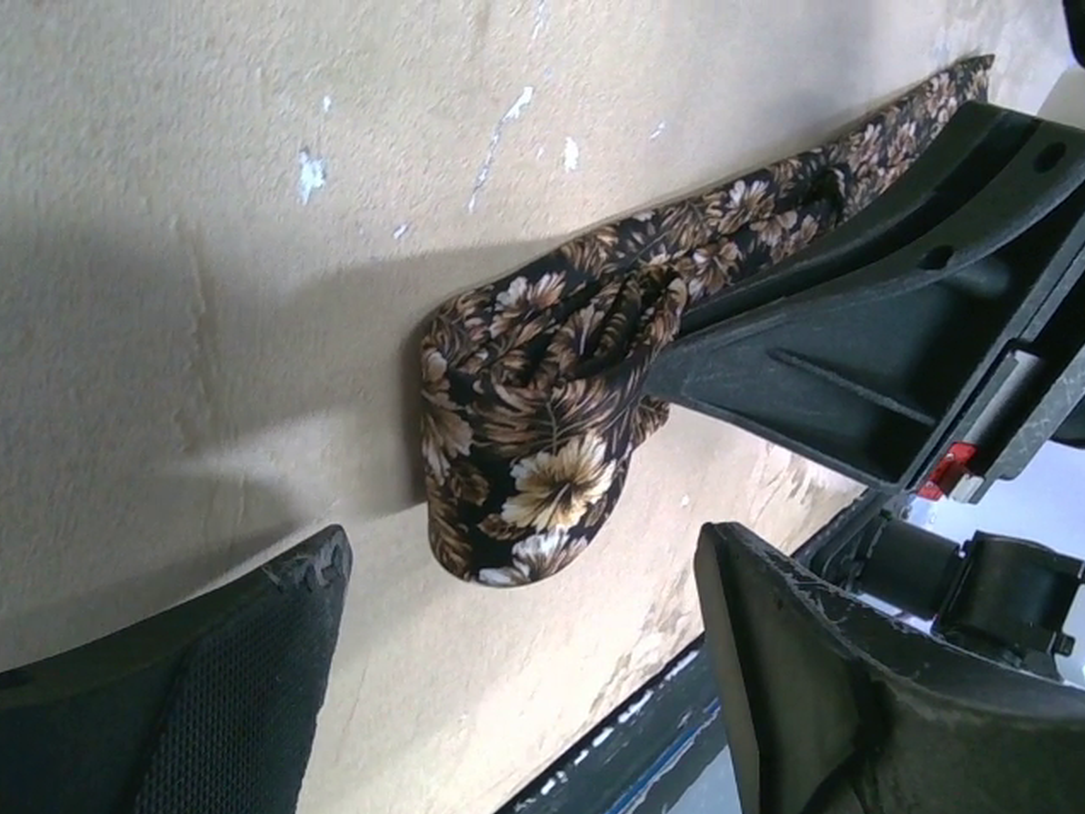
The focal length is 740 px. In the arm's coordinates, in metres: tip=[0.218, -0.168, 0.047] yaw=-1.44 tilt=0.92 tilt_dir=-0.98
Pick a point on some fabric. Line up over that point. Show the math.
Fabric: pixel (541, 345)
Going straight down, the gripper lands at: (507, 524)
Offset right in the picture ≈ 0.023 m
Offset up in the picture ≈ 0.030 m
Picture right, in the arm's axes = (cos(yaw), sin(yaw)) = (cos(-1.44), sin(-1.44)) = (0.130, -0.991)
Picture up, in the arm's axes = (-sin(yaw), cos(yaw)) = (0.991, 0.130)
Move = offset right × picture right + offset up × picture up = 0.023 × (0.130, -0.991) + 0.030 × (0.991, 0.130) = (0.033, -0.019) m
New position = tip + move = (0.218, -0.168) + (0.033, -0.019) = (0.251, -0.187) m
Length of the move = √(0.033² + (-0.019)²) = 0.038 m
Lined up before the move (within 0.02 m)? 0.038 ≥ 0.02, so no
